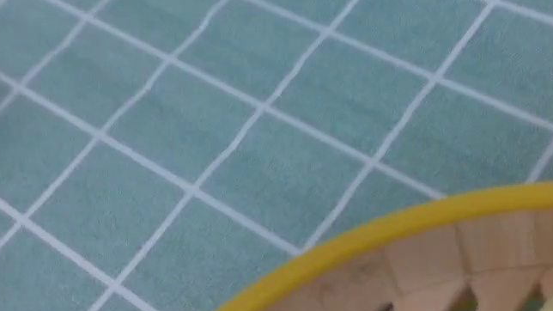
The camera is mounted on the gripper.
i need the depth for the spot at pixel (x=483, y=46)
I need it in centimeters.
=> 29.1
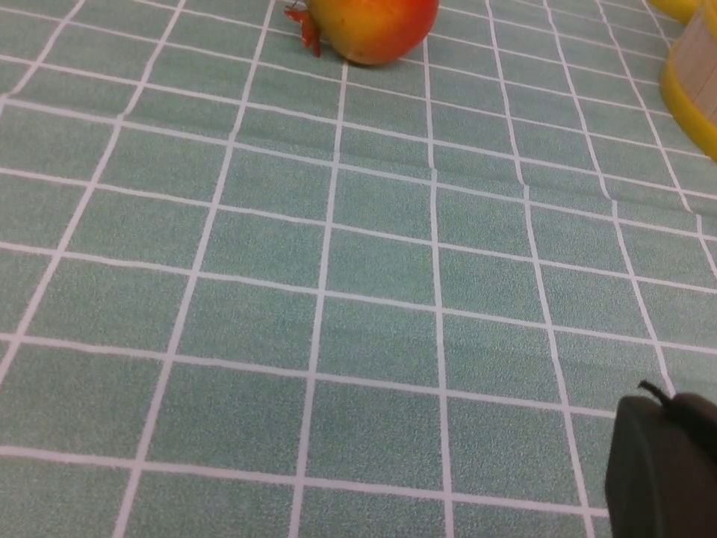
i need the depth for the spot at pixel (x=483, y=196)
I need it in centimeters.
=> 32.2
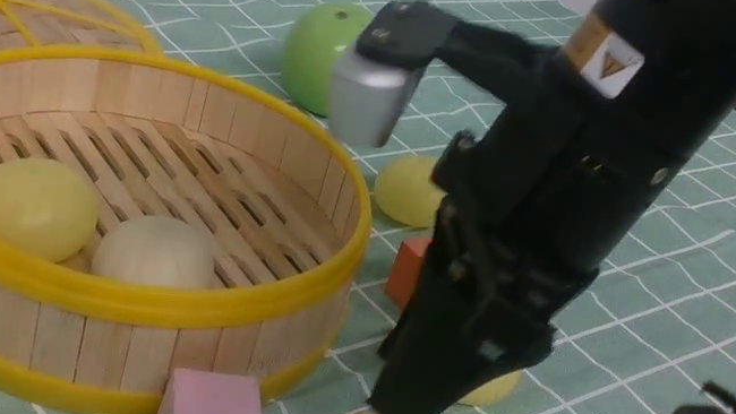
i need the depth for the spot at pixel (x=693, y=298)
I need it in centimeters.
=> 65.4
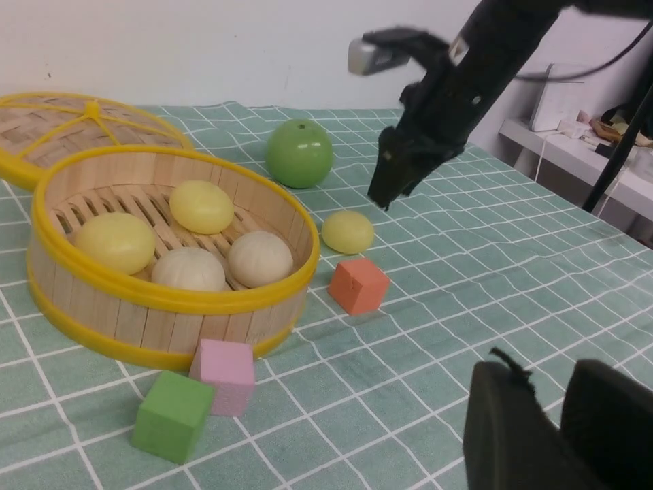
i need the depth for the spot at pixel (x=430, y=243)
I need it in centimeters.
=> 71.2
